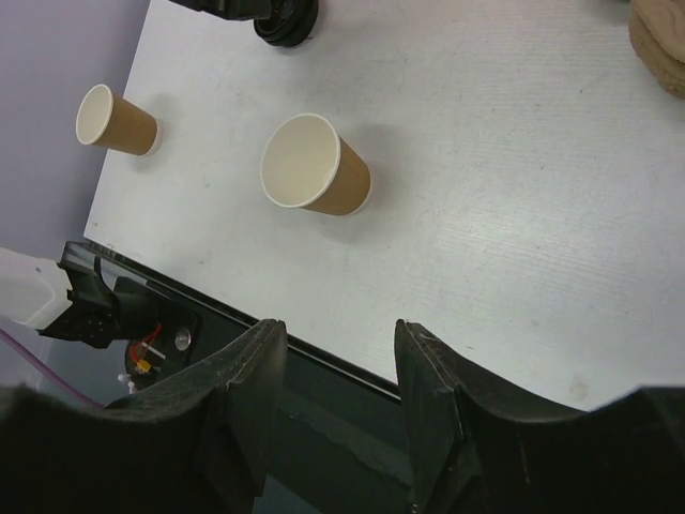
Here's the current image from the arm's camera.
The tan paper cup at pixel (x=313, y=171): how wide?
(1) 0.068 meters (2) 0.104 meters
(2) 0.104 meters
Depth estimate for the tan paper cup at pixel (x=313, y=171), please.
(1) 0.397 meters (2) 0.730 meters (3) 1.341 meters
(1) 0.397 meters
